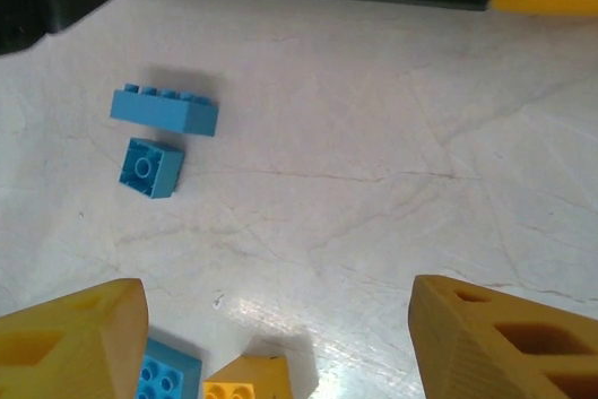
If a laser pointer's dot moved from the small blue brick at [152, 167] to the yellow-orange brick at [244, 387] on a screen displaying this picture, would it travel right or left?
Right
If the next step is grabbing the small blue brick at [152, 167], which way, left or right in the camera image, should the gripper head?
Left
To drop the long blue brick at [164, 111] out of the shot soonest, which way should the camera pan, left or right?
Right
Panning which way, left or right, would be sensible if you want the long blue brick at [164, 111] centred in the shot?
Left
